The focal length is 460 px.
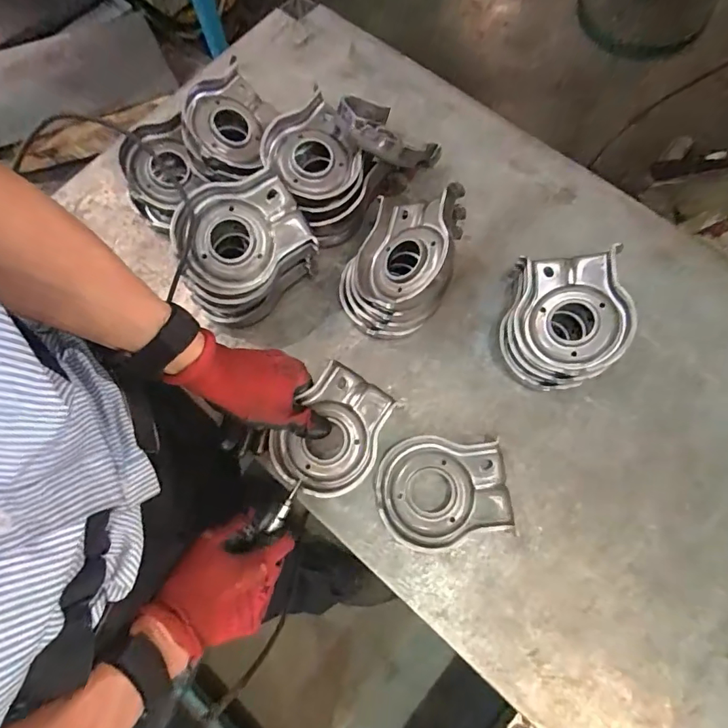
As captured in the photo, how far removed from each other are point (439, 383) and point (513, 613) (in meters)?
0.22

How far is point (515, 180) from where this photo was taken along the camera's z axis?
1.894ft

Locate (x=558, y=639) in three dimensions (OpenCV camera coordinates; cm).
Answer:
(17.3, 24.6, 41.1)

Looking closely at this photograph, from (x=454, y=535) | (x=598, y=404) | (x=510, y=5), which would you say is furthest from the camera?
(x=510, y=5)

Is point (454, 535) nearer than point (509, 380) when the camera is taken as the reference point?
Yes

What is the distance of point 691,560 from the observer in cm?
42.8

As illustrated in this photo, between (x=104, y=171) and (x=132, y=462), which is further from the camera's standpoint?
(x=104, y=171)

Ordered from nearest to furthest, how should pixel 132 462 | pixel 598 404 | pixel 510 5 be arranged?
pixel 132 462, pixel 598 404, pixel 510 5

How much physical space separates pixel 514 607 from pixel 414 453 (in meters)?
0.16

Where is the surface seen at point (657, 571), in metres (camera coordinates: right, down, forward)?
(0.272, 0.192, 0.427)

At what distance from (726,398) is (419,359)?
0.31 meters

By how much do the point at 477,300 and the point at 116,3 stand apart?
1.67 m

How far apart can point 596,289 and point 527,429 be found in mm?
153

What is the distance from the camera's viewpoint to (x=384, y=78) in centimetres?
62.9

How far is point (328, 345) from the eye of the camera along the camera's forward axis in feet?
1.63

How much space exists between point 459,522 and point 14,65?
5.530 ft

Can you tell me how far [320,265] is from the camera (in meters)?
0.54

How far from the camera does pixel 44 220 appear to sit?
0.28 m

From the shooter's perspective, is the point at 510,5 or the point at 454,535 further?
the point at 510,5

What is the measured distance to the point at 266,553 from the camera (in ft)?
1.33

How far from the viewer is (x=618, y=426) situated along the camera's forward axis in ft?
1.54

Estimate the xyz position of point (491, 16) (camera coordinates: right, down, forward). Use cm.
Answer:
(50.2, -137.2, 182.1)

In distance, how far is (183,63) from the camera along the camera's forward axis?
4.287 feet
